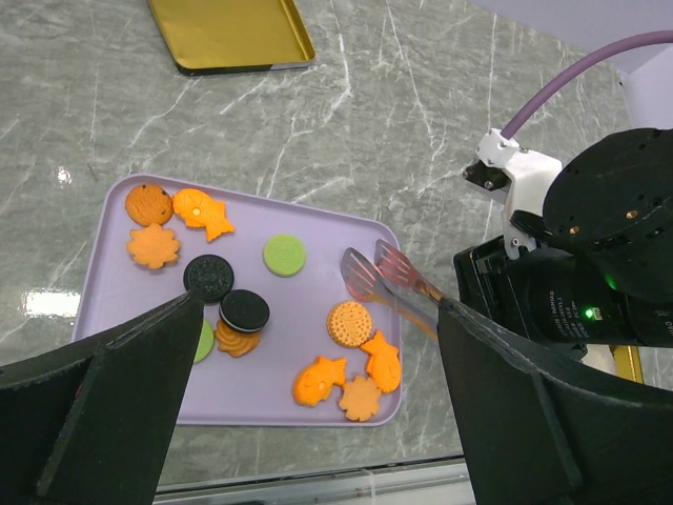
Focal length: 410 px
If the fingertips moved straight toward the orange round cookie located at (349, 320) and could travel 60 cm, would they reach it?
yes
Should the gripper translate right or left in the image frame to decrease separation from the purple tray located at (246, 389)?
left
